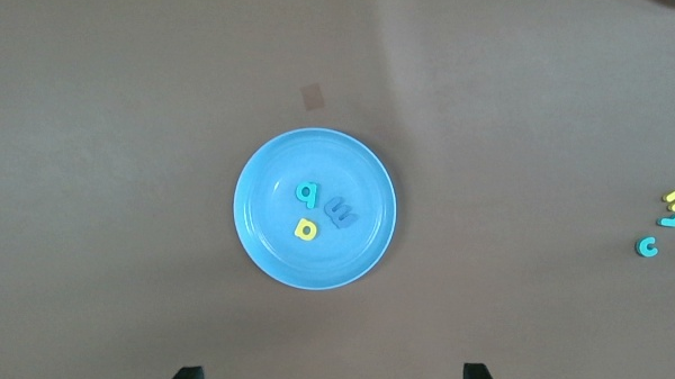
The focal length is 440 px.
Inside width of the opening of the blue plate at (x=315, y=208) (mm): 186
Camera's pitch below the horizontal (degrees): 84
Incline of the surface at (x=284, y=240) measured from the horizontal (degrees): 4
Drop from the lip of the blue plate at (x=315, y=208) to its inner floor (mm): 19
